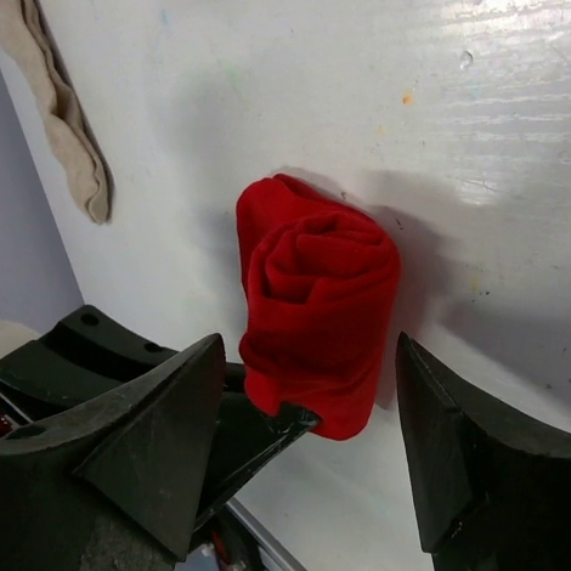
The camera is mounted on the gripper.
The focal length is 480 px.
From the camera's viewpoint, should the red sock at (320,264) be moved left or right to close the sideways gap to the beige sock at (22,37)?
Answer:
left
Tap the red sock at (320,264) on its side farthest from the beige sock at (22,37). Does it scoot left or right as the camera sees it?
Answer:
left
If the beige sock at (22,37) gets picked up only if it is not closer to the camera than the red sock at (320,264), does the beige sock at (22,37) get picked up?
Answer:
yes
